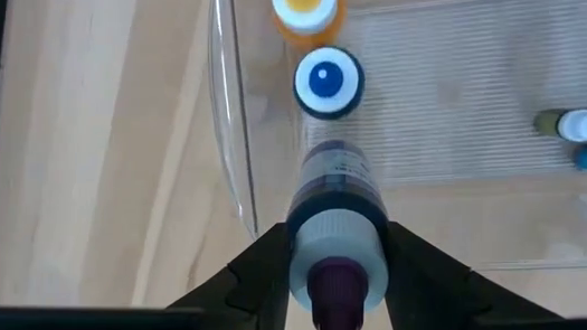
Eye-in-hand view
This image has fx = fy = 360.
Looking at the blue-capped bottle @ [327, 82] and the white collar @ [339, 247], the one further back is the blue-capped bottle.
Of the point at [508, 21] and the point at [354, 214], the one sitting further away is the point at [508, 21].
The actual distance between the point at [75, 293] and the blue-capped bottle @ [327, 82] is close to 11.1 inches.
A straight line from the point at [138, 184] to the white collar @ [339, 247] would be 9.1 inches long.
